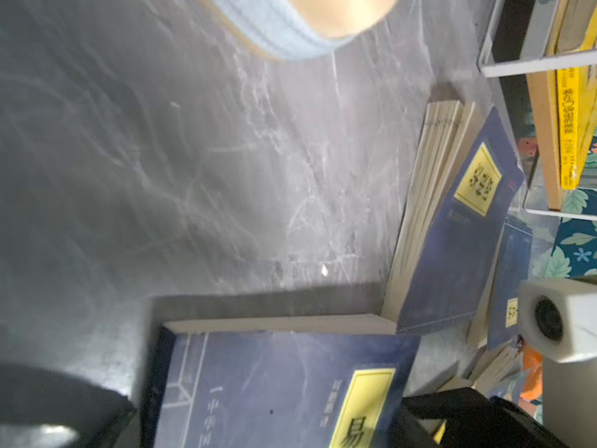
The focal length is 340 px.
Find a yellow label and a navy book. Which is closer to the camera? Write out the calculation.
Yellow label: at (482, 178), depth: about 21.4 cm
Navy book: at (451, 273), depth: about 23.6 cm
Compare the depths: 21.4 < 23.6
Closer to the camera: yellow label
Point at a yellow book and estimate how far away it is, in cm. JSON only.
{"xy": [582, 82], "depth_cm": 24.7}
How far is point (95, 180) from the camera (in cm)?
7.9
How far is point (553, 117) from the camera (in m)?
0.262
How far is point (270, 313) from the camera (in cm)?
13.0
